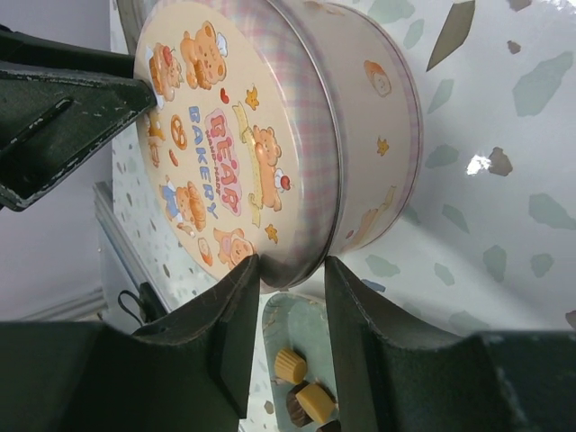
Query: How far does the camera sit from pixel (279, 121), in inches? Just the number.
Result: 4.4
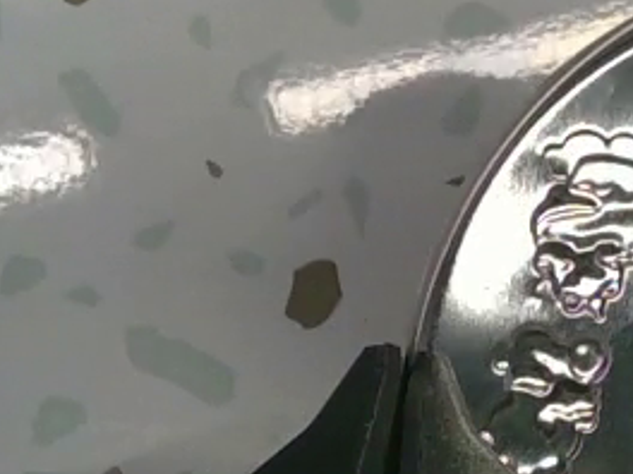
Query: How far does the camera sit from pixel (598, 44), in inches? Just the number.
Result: 5.4
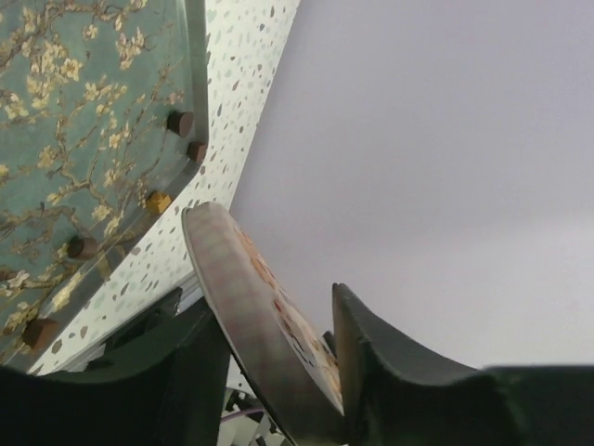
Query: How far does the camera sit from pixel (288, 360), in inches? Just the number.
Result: 4.2
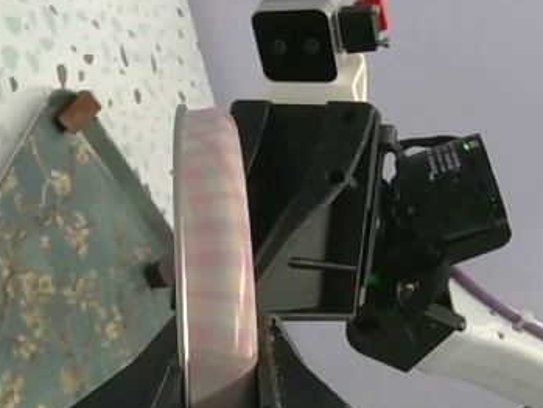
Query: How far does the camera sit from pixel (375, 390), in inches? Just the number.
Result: 37.3
